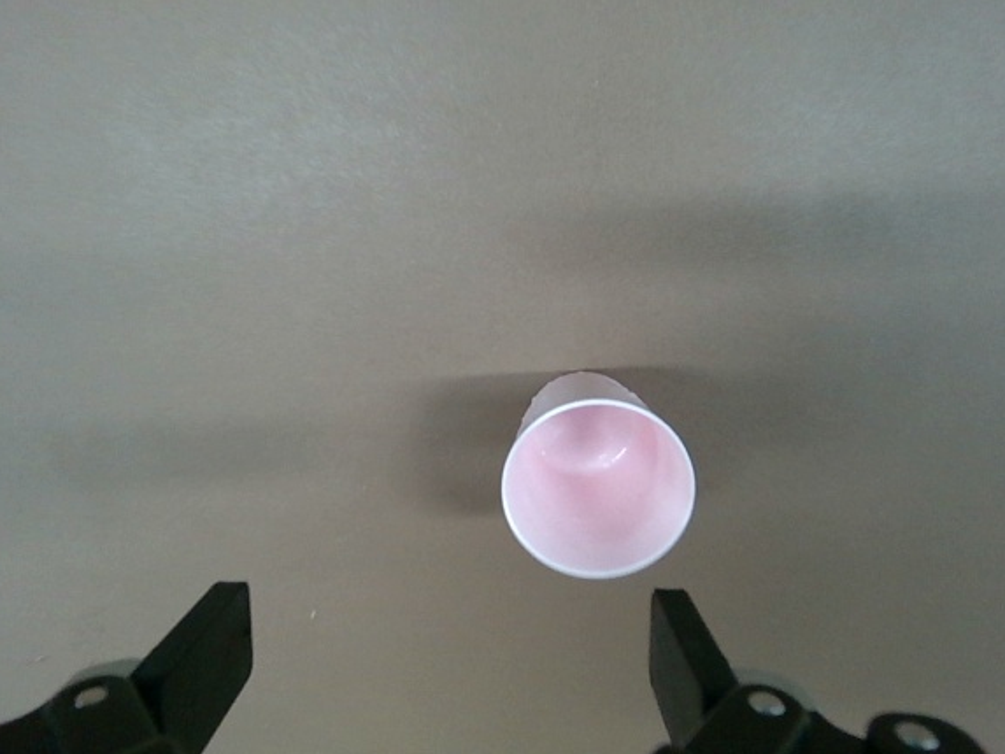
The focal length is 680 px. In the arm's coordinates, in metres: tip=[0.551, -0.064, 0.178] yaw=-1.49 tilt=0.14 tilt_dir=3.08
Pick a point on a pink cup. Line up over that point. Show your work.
Pink cup: pixel (597, 479)
Going straight down, the gripper lands at: (482, 407)
Gap right in the image ≈ 0.058 m
Gap up in the image ≈ -0.037 m
Image right, in the arm's axes = (cos(yaw), sin(yaw)) = (cos(-1.49), sin(-1.49)) = (0.081, -0.997)
Image up, in the arm's axes = (-sin(yaw), cos(yaw)) = (0.997, 0.081)
Move = gap right × image right + gap up × image up = 0.058 × (0.081, -0.997) + (-0.037) × (0.997, 0.081) = (-0.032, -0.061) m
Goal = tip + move = (0.551, -0.064) + (-0.032, -0.061) = (0.519, -0.125) m
Distance to move = √((-0.032)² + (-0.061)²) = 0.069 m
Lined up before moving (within 0.02 m)? 0.069 ≥ 0.02, so no
